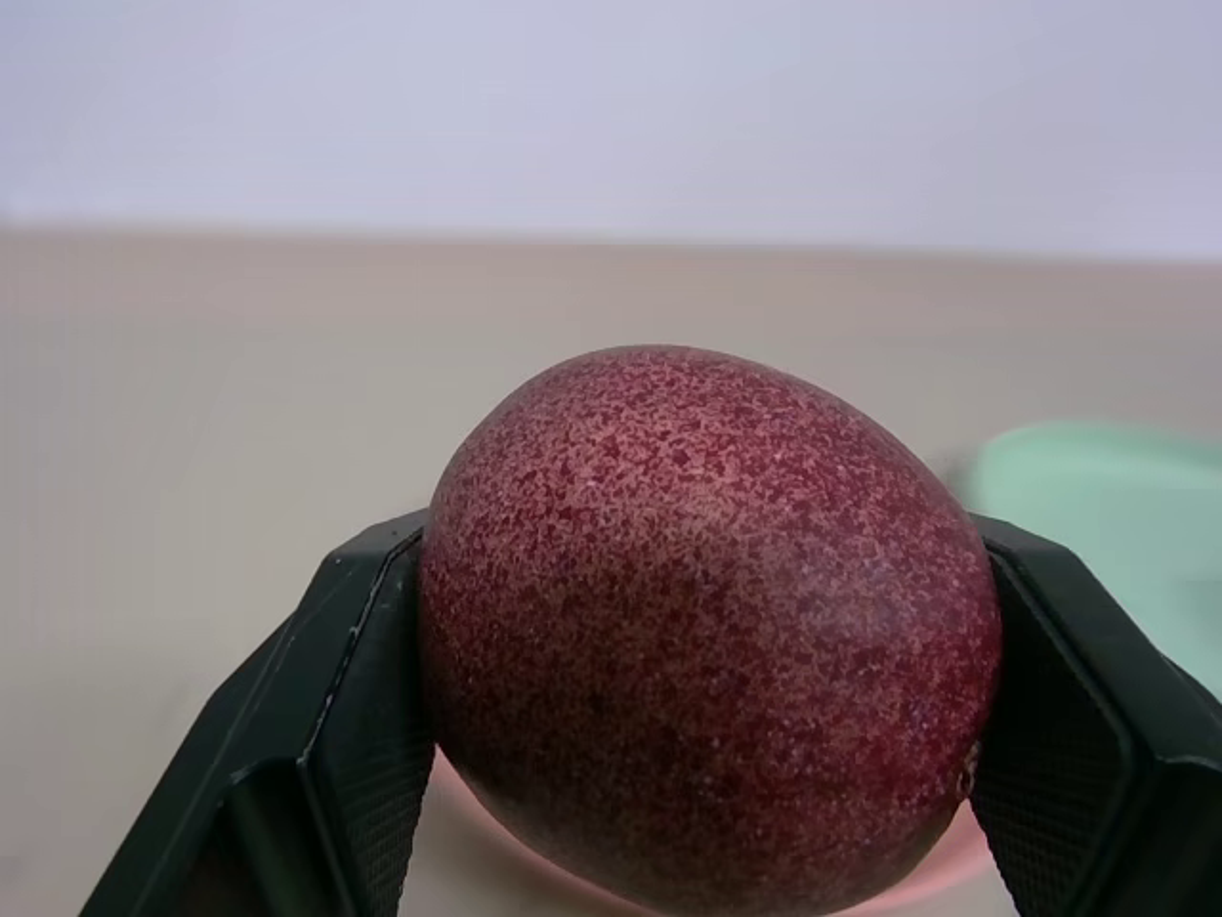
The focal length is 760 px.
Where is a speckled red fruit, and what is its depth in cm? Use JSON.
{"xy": [711, 625], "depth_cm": 6.3}
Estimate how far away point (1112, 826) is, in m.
0.059
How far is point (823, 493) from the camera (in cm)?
6.6
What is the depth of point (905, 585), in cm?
6.5
